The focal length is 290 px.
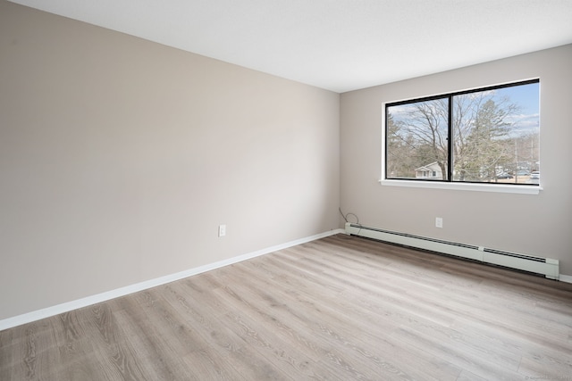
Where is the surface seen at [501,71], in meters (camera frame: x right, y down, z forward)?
(2.33, -1.28, 3.17)

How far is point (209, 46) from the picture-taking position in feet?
9.35

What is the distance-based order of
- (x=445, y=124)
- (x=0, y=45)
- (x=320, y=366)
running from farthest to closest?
1. (x=445, y=124)
2. (x=0, y=45)
3. (x=320, y=366)

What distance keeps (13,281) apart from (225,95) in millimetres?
2439

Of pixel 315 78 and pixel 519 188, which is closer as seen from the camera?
pixel 519 188

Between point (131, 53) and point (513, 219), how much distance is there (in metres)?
4.16

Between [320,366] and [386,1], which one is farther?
[386,1]

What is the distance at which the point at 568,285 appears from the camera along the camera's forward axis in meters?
2.78

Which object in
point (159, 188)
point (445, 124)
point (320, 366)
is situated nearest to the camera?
point (320, 366)

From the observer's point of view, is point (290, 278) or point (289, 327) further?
point (290, 278)

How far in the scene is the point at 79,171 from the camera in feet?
7.76

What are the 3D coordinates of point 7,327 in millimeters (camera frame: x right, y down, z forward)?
(-1980, 979, 2086)

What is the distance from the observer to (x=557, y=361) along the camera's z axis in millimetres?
1711

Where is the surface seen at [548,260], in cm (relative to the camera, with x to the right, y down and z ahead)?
(263, 70, 294)

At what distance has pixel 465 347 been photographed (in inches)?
73.1

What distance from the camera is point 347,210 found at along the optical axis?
4754 mm

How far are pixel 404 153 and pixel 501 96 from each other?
127 centimetres

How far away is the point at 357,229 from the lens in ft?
15.0

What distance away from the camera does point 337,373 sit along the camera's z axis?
163cm

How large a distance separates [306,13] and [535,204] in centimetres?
296

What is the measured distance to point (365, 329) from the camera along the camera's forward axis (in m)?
2.06

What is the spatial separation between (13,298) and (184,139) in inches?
71.1

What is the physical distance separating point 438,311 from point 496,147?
7.13ft
